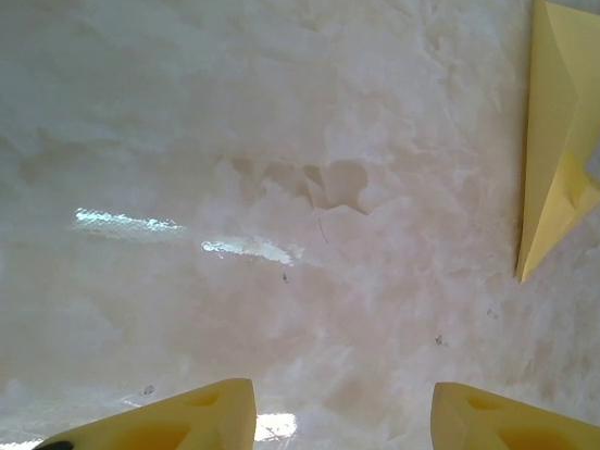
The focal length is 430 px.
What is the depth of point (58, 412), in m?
0.16
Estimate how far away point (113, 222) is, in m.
0.16
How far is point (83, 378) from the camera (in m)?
0.16
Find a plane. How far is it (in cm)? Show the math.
Position in the image: (560, 122)
Edges: (516, 274), (595, 14)
Size in pixels = √((595 − 516)² + (274 − 14)²) = 272 px
Actual size ≈ 19.5 cm
Depth = focal length × actual size ÷ size in pixels = 430 × 19.5 ÷ 272 = 30.8 cm
